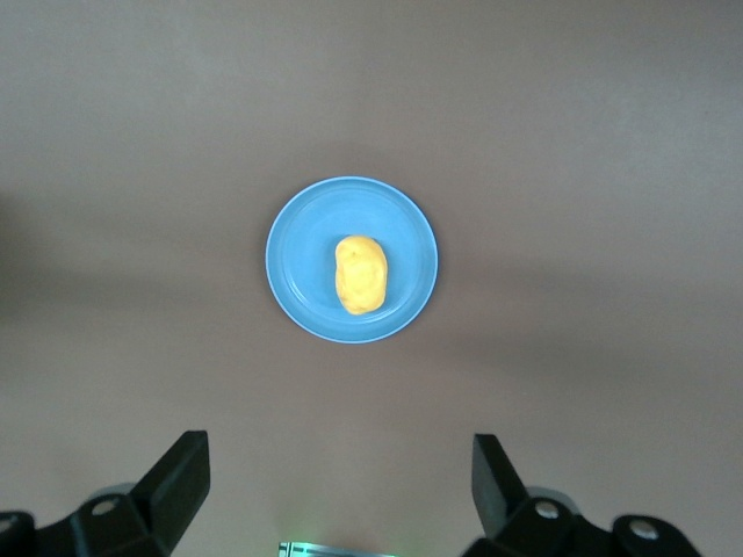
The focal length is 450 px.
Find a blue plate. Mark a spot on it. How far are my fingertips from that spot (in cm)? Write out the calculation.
Where the fingertips would meet: pixel (344, 443), depth ≈ 16.4 cm
Blue plate: pixel (339, 208), depth ≈ 52.1 cm
Ahead = object depth − fingertip depth = 52.1 − 16.4 = 35.7 cm
Right of the fingertips ≈ -3.0 cm
Down from the fingertips ≈ -14.3 cm
Distance = √(ahead² + right² + down²) = √(35.7² + (-3.0)² + (-14.3)²) = 38.6 cm
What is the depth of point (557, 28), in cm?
47.3
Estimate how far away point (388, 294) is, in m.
0.544
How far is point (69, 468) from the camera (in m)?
0.635
